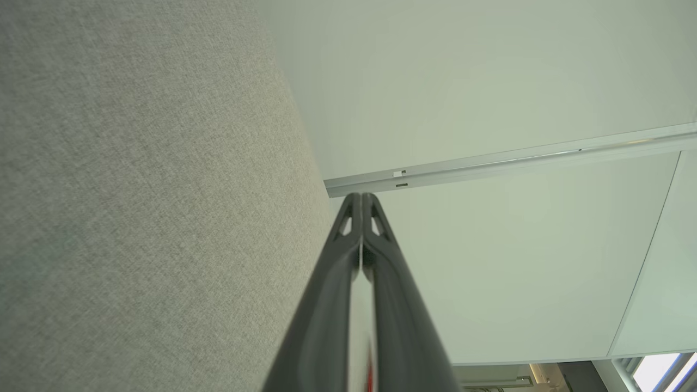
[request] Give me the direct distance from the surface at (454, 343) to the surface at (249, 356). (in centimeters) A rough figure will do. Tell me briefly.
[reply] Roughly 121 centimeters in a straight line.
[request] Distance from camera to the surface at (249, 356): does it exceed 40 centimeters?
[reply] No.
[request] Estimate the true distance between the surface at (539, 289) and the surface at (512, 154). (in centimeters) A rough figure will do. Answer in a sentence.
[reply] It's about 56 centimeters.
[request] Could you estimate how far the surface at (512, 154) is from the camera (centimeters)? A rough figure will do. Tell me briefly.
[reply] 69 centimeters.
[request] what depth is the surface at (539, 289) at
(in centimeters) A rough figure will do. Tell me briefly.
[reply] 91 centimeters.
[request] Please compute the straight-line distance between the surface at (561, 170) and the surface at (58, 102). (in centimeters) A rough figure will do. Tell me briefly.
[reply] Just about 91 centimeters.
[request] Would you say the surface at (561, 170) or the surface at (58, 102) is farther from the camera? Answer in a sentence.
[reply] The surface at (561, 170) lies farther out.
